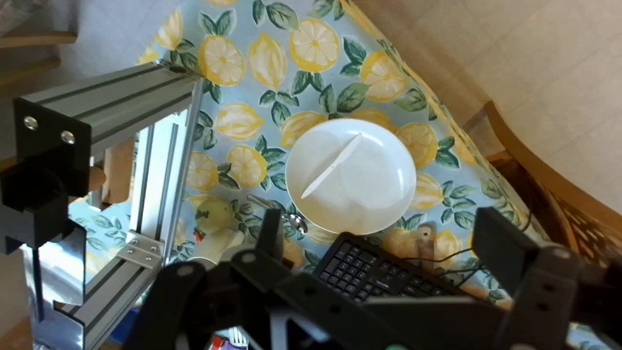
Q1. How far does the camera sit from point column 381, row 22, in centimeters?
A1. 118.8 centimeters

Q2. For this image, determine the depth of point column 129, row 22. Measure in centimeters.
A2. 133.2 centimeters

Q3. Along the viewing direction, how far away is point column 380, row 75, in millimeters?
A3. 536 millimeters

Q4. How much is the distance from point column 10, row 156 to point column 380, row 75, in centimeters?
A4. 194.1 centimeters

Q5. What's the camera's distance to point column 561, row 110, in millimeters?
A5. 1218 millimeters

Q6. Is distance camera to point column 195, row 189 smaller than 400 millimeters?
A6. no

